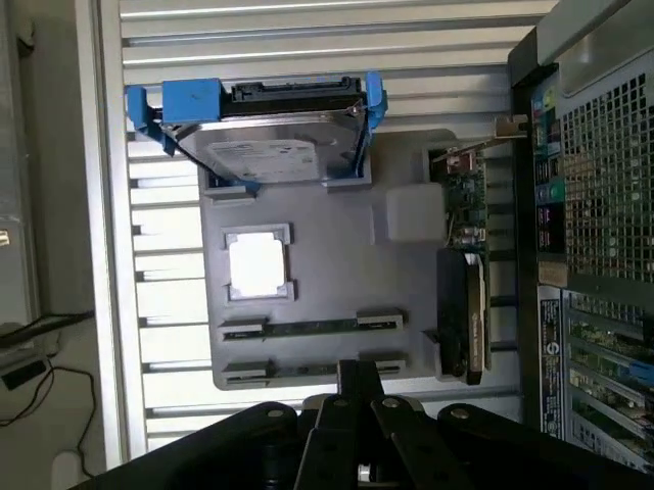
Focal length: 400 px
Operator: depth of the ram at column 312, row 327
Robot: Its depth is about 33 cm.
Operator: For this image, determine the depth of pixel column 429, row 48.
Robot: Somewhere near 34 cm.
Operator: What's the camera depth reading for the grey tray at column 337, row 265?
Robot: It's 33 cm away.
Operator: depth from camera for pixel column 571, row 216
Robot: About 28 cm.
Operator: How far is pixel column 389, row 376 from me, looking through this camera?
Robot: 32 cm or so.
